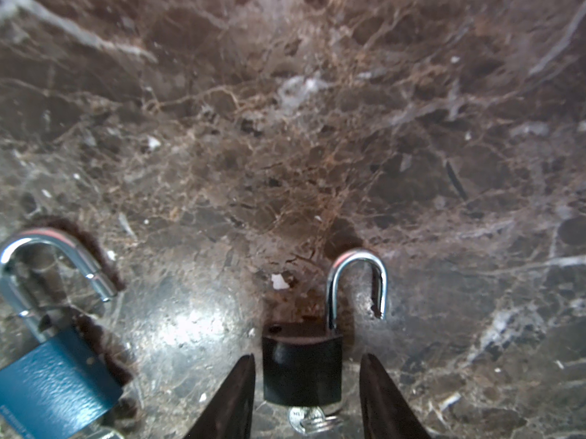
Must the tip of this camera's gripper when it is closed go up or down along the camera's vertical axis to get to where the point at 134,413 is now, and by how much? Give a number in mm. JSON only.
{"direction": "down", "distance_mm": 28}

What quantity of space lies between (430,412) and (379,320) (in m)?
0.052

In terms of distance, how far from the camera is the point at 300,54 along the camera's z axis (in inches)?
3.48

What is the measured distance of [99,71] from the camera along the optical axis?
3.57 inches

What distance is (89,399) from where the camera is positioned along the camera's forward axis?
0.317ft

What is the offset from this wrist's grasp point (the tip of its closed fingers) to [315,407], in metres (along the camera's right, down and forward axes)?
(0.005, 0.015, 0.001)

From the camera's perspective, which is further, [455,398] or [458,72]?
[455,398]

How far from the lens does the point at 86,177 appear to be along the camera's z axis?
9.6cm

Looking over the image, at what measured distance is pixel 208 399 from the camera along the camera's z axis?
0.110 m

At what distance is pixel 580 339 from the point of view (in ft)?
0.336

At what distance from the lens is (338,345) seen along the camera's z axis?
9.2 centimetres

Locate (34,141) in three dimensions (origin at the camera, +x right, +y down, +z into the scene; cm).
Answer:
(-9.3, -2.6, 9.5)

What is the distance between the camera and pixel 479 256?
9.8 centimetres

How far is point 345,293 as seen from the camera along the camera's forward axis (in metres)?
0.101

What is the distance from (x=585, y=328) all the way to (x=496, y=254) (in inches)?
2.22

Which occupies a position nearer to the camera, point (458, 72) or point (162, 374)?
point (458, 72)

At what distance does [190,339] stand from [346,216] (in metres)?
0.081

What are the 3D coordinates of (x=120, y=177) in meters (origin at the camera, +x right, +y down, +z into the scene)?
(-0.064, -0.014, 0.096)

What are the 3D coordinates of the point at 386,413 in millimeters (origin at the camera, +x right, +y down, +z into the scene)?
(24, 46, 60)

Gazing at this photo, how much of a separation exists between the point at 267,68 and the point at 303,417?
13.2 centimetres

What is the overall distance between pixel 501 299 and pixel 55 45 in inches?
7.54

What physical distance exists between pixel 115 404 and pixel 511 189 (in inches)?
6.99

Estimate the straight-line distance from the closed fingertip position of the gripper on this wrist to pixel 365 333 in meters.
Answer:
0.031

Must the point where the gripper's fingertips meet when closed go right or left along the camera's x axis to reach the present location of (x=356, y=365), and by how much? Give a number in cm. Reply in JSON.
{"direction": "right", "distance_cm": 2.4}
